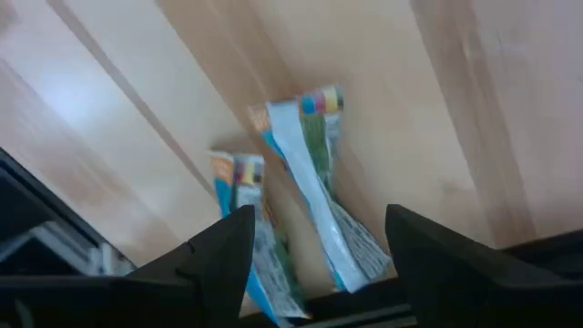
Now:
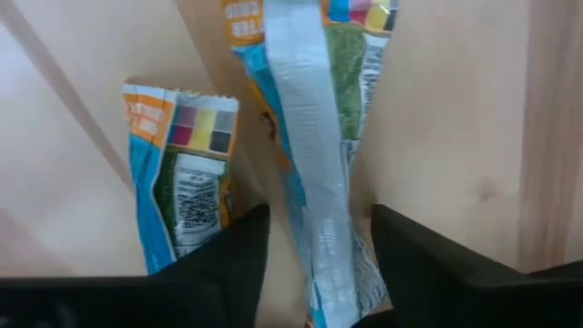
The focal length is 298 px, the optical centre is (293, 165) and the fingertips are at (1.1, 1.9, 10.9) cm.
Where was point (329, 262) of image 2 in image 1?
[332, 241]
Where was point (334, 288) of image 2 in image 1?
[341, 257]
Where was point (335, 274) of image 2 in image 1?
[338, 248]
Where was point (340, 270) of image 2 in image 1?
[340, 245]
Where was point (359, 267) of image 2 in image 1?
[358, 244]
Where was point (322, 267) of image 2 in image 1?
[329, 244]
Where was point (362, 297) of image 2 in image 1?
[362, 263]
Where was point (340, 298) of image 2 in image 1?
[345, 261]
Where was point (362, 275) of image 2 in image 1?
[361, 249]
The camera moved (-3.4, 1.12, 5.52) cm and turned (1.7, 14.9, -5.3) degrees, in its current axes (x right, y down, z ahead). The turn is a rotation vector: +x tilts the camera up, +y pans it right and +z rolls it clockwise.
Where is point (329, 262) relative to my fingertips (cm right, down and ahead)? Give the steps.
In image 1: (332, 241)
Lens distortion: small
Corrected for the turn = (332, 241) rotated by (-1.7, -14.9, 5.3) degrees = (246, 250)
Parallax in x = 246 - 329 = -83 px
Pixels from centre = 246 - 293 = -47 px
Depth = (focal length * move right - pixels from centre * move ahead) / parallax = (298 * (-3.4) - (-47) * 5.52) / (-83) = (-1013.2 - (-259.44)) / (-83) = -753.76 / (-83) = 9.1 cm
Right of the camera = (x - centre x) * depth / focal length = (329 - 293) * 9.1 / 298 = 1.1 cm
Down from the camera = (y - centre y) * depth / focal length = (262 - 165) * 9.1 / 298 = 3.0 cm
From the fingertips = (right, down, depth) - fingertips = (1.1, 3.0, 9.1) - (1.1, 1.9, 10.9) = (0.0, 1.1, -1.8) cm
Between the fingers? yes
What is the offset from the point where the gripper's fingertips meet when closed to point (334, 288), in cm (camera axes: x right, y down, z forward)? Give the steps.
In image 1: (341, 257)
Lens distortion: small
Corrected for the turn = (341, 257) rotated by (-1.7, -14.9, 5.3) degrees = (254, 267)
Parallax in x = 254 - 334 = -80 px
Pixels from centre = 254 - 293 = -39 px
Depth = (focal length * move right - pixels from centre * move ahead) / parallax = (298 * (-3.4) - (-39) * 5.52) / (-80) = (-1013.2 - (-215.28)) / (-80) = -797.92 / (-80) = 10.0 cm
Right of the camera = (x - centre x) * depth / focal length = (334 - 293) * 10.0 / 298 = 1.4 cm
Down from the camera = (y - centre y) * depth / focal length = (288 - 165) * 10.0 / 298 = 4.1 cm
From the fingertips = (right, down, depth) - fingertips = (1.4, 4.1, 10.0) - (1.1, 1.9, 10.9) = (0.3, 2.2, -0.9) cm
Between the fingers? maybe
